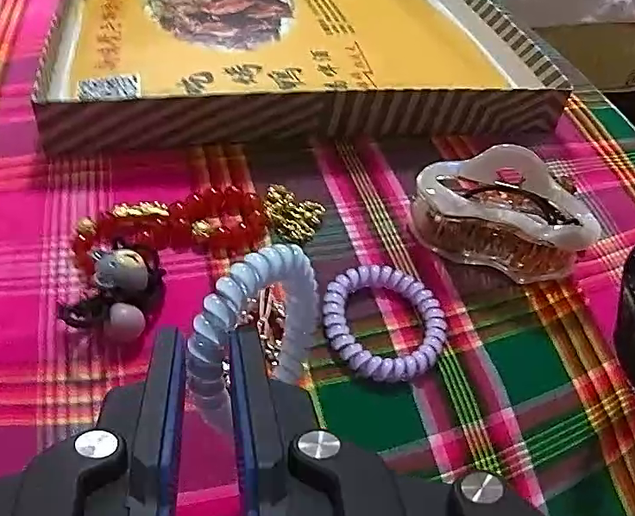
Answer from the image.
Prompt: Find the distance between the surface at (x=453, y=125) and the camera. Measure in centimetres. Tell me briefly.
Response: Seen from the camera, the surface at (x=453, y=125) lies at a depth of 30.3 centimeters.

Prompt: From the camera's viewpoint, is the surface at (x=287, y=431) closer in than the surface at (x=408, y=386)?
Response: Yes

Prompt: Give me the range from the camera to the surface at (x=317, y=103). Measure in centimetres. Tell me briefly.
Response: The camera sees the surface at (x=317, y=103) at a depth of 26.3 centimeters.

